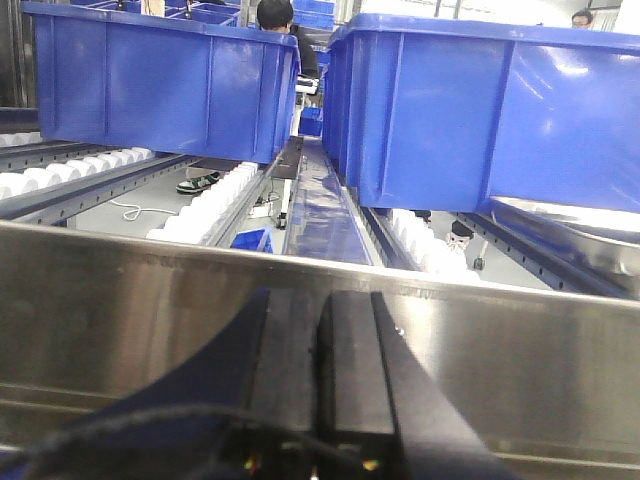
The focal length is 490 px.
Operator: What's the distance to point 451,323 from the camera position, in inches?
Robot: 7.7 inches.
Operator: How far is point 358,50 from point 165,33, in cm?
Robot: 28.3 centimetres.
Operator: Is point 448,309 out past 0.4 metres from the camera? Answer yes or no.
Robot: No.
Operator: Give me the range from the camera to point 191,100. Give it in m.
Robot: 0.663 metres.
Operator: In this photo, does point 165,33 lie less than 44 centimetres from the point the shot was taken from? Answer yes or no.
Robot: No.
